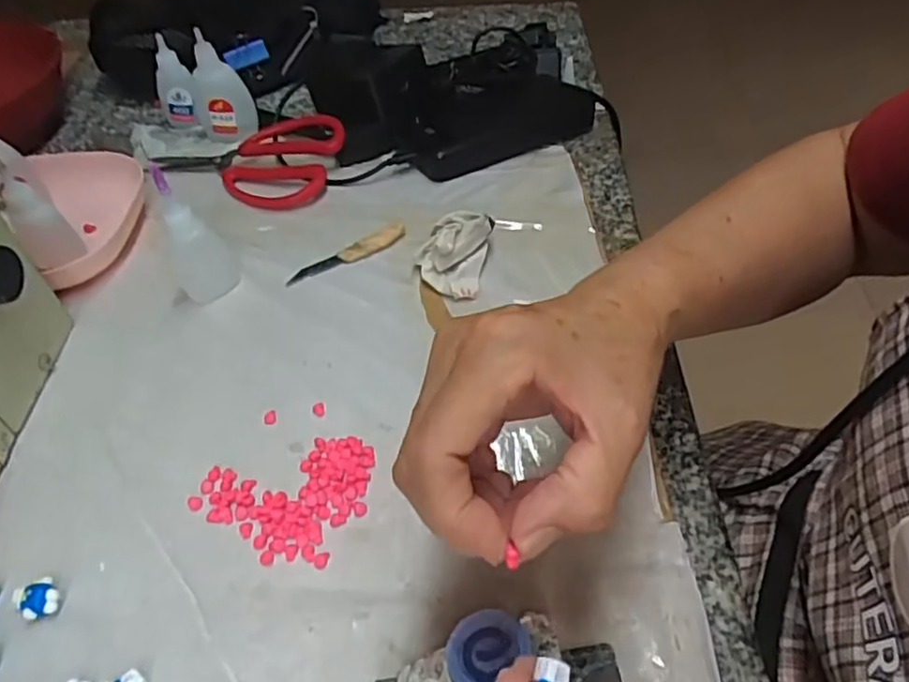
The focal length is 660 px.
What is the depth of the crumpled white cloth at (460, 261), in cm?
41.2
